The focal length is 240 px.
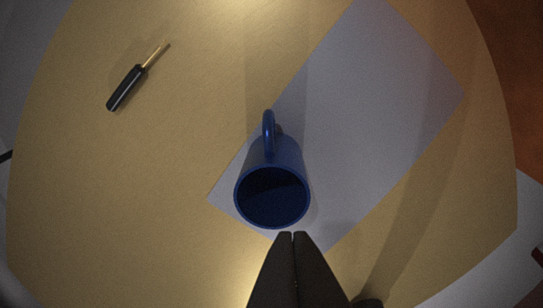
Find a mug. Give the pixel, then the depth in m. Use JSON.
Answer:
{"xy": [272, 185], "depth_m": 0.292}

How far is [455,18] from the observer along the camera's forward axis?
0.21 meters

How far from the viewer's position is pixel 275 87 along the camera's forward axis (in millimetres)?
264

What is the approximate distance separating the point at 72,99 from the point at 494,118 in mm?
673

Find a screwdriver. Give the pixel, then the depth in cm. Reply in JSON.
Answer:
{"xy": [130, 81], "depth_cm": 24.7}

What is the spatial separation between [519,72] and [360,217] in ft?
1.60

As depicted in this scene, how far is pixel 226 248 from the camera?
1.158 feet

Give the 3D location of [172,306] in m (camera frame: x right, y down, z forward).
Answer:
(-0.230, 0.354, 0.437)

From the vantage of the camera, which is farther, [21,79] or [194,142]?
[21,79]

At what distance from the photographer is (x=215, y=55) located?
25.3 centimetres

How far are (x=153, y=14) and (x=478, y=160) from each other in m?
0.52

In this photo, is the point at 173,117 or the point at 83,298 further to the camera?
the point at 83,298

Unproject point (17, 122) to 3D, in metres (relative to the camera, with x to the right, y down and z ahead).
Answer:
(-1.782, -0.218, 0.954)

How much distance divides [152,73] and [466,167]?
47.9 centimetres

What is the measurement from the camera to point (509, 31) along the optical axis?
0.25 m

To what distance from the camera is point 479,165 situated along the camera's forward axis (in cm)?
28.4

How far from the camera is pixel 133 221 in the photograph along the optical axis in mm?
348

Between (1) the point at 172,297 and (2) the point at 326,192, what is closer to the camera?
(2) the point at 326,192

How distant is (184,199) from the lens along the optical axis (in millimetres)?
324
